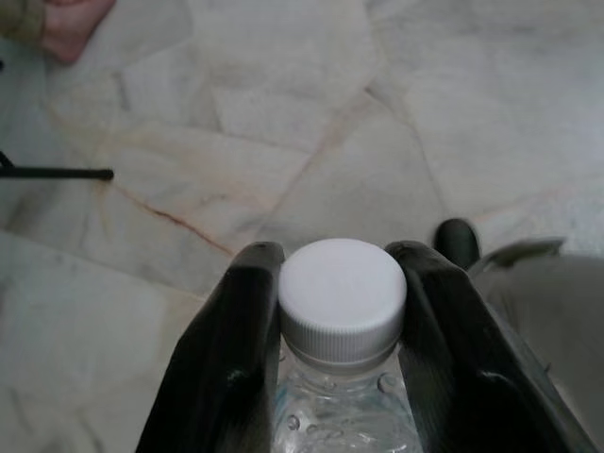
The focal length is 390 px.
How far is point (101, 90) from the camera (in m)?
0.875
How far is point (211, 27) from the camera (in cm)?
81.6
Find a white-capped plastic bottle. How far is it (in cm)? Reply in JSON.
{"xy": [349, 310], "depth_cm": 7.6}
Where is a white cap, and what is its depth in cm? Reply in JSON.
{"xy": [343, 287], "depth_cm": 8.0}
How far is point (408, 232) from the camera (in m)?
0.647
